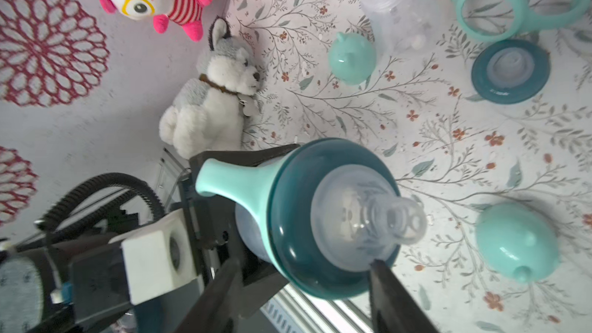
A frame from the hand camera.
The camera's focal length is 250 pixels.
Do you need to move left to be aligned with the loose collar at (509, 72)? Answer yes or no.
Answer:
No.
Tool tip moves 390 millimetres along its heading. Still short of the loose collar at (509, 72) afterwards? Answer yes or no.
Answer:
No.
As viewed from the wrist camera, by how much is the loose collar at (509, 72) above or below the gripper's line? Roughly is fine. Answer in a sentence.
Answer:
Offset is 26 millimetres up.
